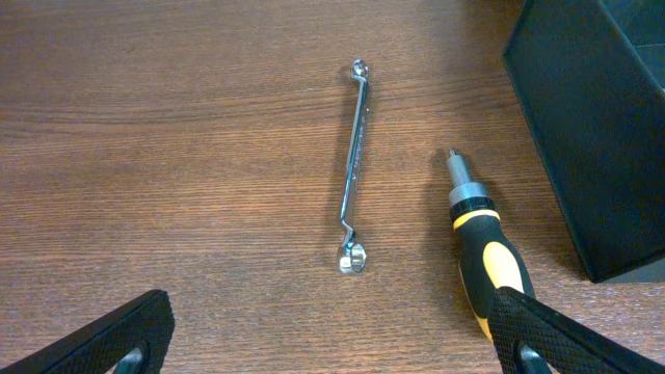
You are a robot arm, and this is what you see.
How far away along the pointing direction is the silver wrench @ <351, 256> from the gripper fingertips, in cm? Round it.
9 cm
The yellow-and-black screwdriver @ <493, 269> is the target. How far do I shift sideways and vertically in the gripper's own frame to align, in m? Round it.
right 0.08 m / down 0.03 m
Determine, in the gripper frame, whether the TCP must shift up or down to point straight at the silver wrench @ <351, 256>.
down
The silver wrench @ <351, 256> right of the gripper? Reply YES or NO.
YES
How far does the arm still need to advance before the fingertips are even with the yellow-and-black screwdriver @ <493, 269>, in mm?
55 mm
